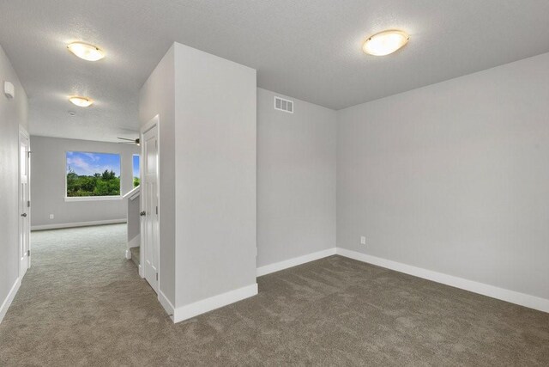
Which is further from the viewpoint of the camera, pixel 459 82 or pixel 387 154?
pixel 387 154

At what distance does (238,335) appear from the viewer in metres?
2.29

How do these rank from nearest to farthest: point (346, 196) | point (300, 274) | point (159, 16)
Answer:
1. point (159, 16)
2. point (300, 274)
3. point (346, 196)

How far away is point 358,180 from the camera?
4.55 m

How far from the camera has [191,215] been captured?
262cm

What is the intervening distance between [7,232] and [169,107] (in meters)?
2.30

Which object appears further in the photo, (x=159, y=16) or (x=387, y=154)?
(x=387, y=154)

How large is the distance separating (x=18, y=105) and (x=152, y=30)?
8.48ft

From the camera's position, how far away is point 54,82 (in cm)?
359

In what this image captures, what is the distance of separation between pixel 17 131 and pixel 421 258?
579 centimetres

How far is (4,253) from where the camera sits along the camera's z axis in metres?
2.71

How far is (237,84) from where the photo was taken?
9.72 ft

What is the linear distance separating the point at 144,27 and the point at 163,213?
1799 millimetres

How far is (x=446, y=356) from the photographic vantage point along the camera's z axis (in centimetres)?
204

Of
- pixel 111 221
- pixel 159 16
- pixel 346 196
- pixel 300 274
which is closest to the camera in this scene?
pixel 159 16

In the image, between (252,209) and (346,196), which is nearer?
(252,209)

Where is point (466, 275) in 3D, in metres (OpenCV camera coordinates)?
(2.47, 1.18, 3.29)

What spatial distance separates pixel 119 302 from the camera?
2.90 metres

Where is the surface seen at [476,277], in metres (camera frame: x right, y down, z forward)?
(2.53, 1.17, 3.20)

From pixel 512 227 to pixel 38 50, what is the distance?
5569 mm

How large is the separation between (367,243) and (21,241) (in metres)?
5.20

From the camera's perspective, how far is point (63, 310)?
2.74 metres

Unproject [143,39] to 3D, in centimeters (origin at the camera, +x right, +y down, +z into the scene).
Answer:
(-127, -139, 248)
